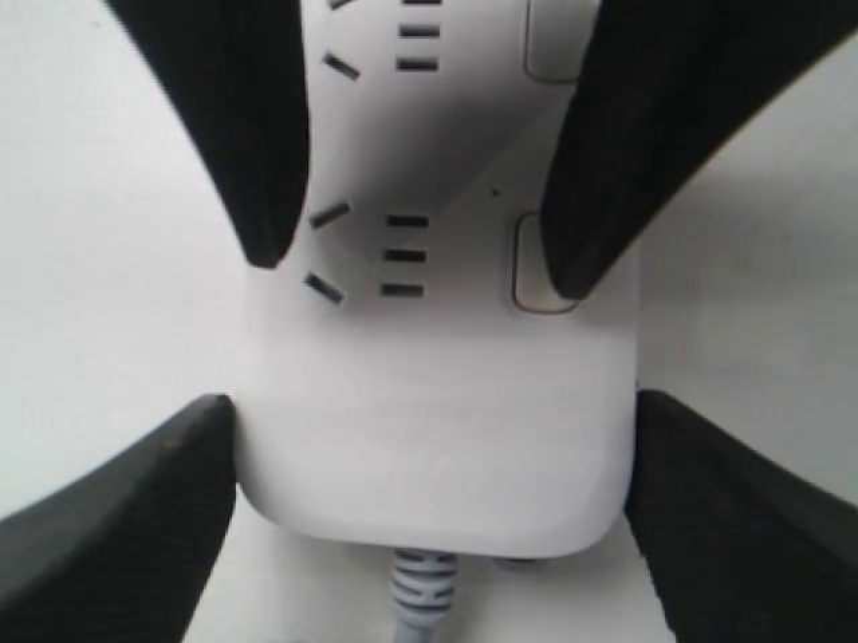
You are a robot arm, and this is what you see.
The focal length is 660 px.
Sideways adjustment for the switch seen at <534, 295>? 1.7 centimetres right
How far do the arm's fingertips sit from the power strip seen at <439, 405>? 1.6 centimetres
